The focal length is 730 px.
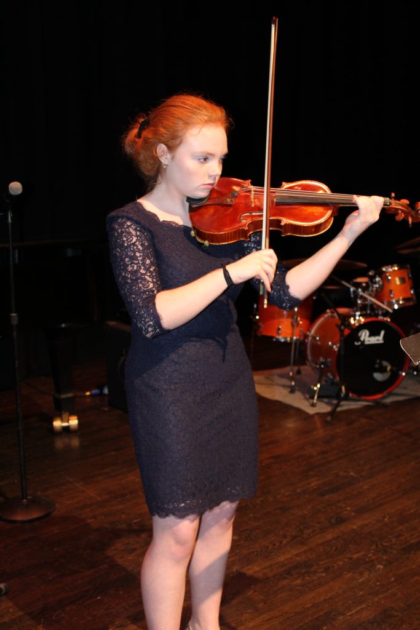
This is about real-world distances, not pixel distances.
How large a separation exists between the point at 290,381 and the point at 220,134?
3342 millimetres

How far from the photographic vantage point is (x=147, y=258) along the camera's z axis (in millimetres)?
1753

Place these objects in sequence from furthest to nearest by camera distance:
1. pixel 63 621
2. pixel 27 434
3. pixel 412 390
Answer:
pixel 412 390, pixel 27 434, pixel 63 621

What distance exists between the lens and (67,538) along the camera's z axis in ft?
9.41

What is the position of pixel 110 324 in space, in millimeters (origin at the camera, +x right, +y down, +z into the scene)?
(-586, 56, 4297)

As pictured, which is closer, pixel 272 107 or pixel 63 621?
pixel 272 107

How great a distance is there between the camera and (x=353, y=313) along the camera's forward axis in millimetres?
4508

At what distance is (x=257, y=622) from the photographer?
232 centimetres

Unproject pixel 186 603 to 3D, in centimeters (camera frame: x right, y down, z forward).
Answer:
(-8, 97, 244)

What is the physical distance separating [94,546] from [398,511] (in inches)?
50.2

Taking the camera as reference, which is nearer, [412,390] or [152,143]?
[152,143]

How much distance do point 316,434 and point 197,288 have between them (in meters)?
2.52

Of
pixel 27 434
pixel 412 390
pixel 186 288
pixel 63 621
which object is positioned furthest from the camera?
pixel 412 390

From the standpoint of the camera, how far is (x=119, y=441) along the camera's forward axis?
3873 mm

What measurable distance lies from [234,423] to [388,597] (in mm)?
1008

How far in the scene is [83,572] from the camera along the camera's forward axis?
8.59 ft

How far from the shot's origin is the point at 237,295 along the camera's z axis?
1932 millimetres

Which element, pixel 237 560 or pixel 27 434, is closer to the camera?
pixel 237 560

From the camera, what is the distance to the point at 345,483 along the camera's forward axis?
11.0ft

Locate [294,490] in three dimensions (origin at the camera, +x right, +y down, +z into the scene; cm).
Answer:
(38, 79, 327)

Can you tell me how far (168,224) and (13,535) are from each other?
1.67 m

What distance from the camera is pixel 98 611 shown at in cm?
238

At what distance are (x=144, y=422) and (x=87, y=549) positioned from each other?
1162 millimetres
